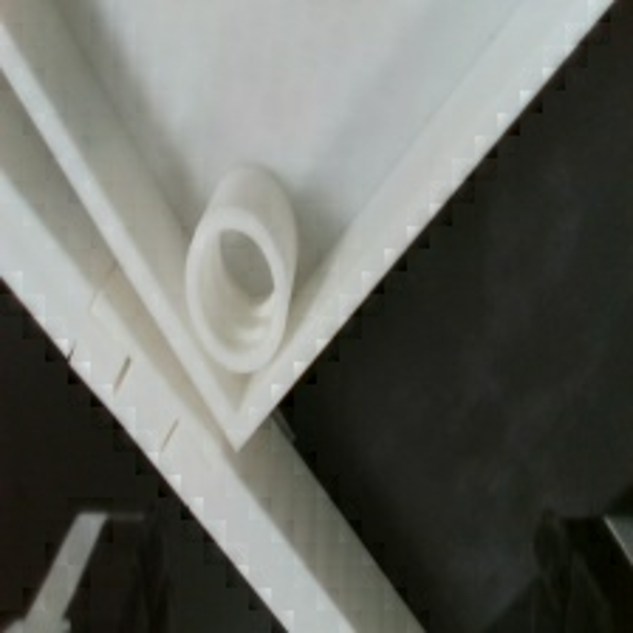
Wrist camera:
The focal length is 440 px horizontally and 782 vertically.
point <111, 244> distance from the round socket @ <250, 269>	4.5 cm
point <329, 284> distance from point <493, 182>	6.0 cm
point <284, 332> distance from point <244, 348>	1.5 cm
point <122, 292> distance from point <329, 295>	7.0 cm
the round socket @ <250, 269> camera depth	16.2 cm
